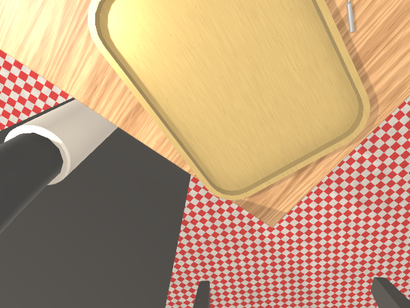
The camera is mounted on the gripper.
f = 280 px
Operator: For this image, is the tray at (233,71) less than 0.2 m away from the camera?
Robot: no
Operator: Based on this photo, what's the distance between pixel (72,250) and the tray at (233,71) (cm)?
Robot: about 52.0 cm
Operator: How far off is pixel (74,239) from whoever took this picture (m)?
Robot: about 0.638 m
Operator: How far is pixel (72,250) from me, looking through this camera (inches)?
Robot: about 24.2 in
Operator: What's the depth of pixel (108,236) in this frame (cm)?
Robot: about 70.3 cm
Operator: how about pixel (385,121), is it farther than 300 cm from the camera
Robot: no
